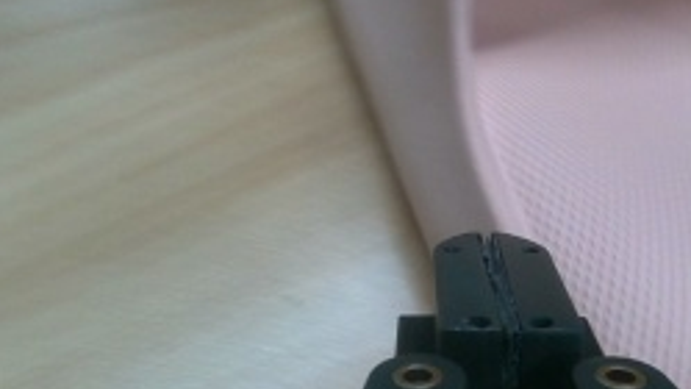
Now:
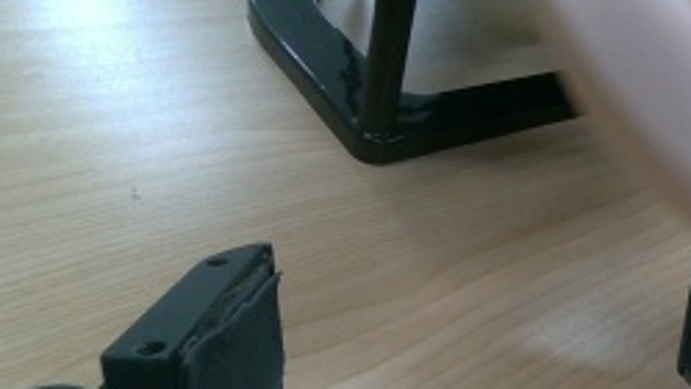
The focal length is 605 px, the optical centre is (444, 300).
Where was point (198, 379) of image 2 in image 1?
on the gripper
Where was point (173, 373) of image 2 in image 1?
on the gripper
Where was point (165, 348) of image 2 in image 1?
on the gripper
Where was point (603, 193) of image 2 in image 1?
out of view
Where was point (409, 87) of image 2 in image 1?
out of view
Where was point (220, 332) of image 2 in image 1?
on the gripper
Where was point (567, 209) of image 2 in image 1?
out of view
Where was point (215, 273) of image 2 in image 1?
on the gripper
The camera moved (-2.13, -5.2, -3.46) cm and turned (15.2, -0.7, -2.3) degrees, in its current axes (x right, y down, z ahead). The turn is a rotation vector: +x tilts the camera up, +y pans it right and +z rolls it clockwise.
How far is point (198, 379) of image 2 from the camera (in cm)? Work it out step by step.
Same point in image 1: it moves with the camera, so can't triangulate
Depth: about 7.5 cm
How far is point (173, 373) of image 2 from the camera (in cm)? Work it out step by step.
Same point in image 1: it moves with the camera, so can't triangulate
Depth: about 7.1 cm
